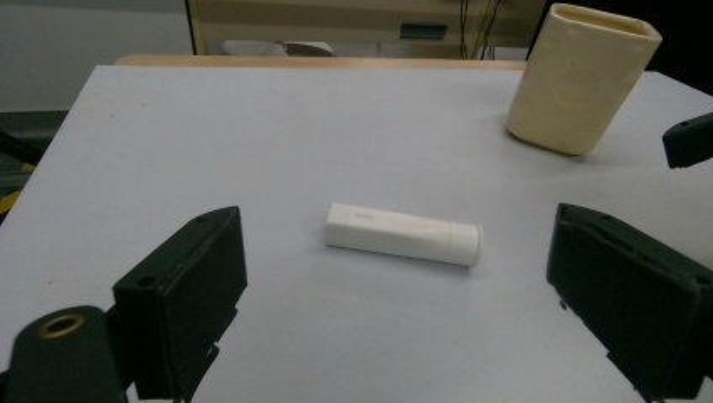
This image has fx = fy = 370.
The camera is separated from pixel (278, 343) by 169 millimeters.
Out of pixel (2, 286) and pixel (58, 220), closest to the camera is pixel (2, 286).
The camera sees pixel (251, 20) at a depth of 1345 millimeters.
